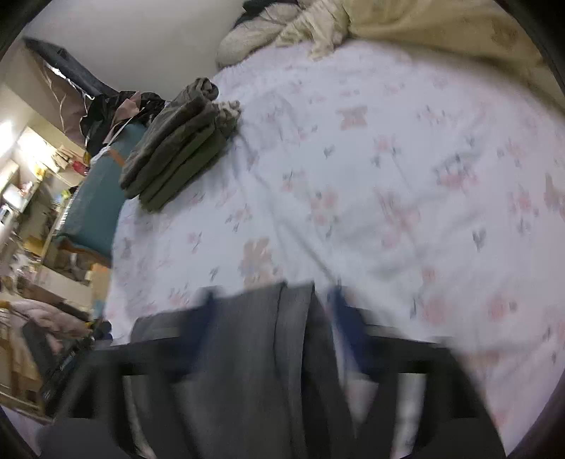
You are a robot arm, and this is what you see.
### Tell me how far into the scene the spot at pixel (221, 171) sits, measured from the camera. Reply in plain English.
Roughly 42.5 centimeters.

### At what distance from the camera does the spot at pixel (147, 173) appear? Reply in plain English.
The spot at pixel (147, 173) sits about 41.7 centimeters away.

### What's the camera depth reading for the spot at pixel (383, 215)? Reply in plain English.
Around 21.0 centimeters.

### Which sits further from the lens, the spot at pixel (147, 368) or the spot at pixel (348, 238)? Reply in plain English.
That's the spot at pixel (348, 238).

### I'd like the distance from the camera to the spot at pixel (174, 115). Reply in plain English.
It's about 35.8 centimeters away.

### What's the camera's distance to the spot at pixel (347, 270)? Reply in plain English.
Roughly 20.9 centimeters from the viewpoint.

